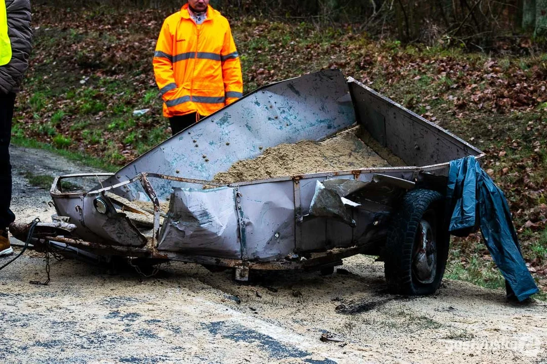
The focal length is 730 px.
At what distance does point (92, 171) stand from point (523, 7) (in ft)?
29.8

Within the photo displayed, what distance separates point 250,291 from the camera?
507 centimetres

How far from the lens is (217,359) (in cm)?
356

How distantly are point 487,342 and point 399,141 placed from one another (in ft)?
9.35

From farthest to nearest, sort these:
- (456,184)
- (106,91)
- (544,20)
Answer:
(106,91), (544,20), (456,184)

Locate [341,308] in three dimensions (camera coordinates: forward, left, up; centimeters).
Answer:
(488, -45, -84)

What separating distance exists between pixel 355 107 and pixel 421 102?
191 inches

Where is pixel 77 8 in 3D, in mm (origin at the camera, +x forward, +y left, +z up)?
(23578, 6324, 5589)

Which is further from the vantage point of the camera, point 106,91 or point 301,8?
point 301,8

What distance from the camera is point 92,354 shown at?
3.54 metres

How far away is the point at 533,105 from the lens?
416 inches

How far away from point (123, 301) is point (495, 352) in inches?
86.5

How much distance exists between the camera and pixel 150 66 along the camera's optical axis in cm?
1708

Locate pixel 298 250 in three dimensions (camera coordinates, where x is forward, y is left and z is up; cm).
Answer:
(490, -17, -46)

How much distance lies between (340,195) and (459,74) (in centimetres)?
814

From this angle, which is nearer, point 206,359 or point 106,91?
point 206,359

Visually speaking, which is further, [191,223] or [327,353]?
[191,223]

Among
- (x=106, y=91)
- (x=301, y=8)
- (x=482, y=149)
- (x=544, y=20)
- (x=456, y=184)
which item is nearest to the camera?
(x=456, y=184)

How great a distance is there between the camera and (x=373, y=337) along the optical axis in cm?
421

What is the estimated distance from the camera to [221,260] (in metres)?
4.74

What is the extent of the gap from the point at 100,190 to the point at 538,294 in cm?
362

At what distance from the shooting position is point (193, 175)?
6.36m

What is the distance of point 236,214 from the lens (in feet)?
15.3
